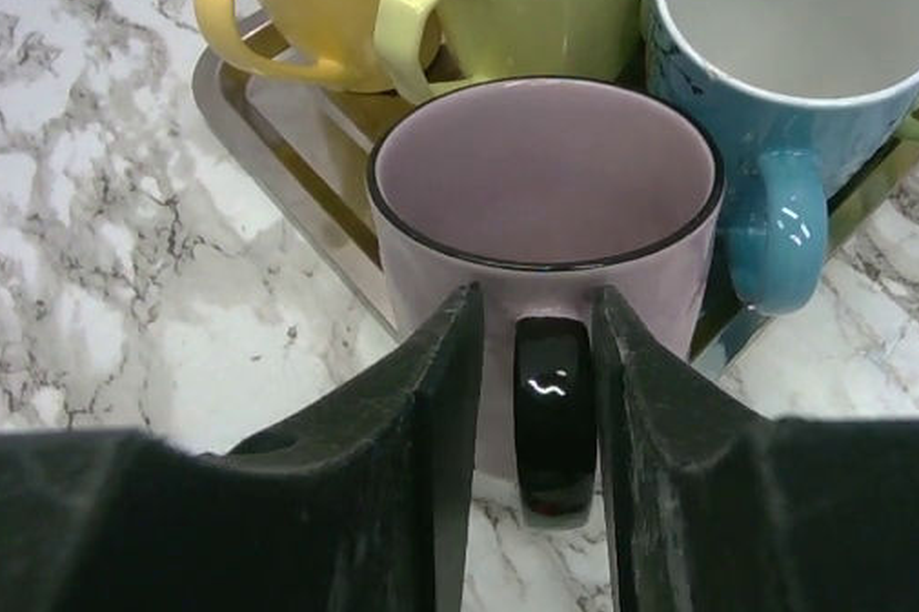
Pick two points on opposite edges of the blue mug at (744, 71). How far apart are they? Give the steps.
True size ≈ 7.2 cm
Edge pixels: (650, 18), (878, 146)
Size in pixels = √((878 − 650)² + (146 − 18)²) = 261 px
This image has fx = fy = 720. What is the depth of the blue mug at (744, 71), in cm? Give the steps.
Depth = focal length × true size ÷ size in pixels = 720 × 7.2 ÷ 261 = 19.9 cm
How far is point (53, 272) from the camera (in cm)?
27.3
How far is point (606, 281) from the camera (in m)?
0.152
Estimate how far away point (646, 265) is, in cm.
15.5
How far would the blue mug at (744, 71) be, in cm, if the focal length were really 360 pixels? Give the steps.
Depth = focal length × true size ÷ size in pixels = 360 × 7.2 ÷ 261 = 9.9 cm
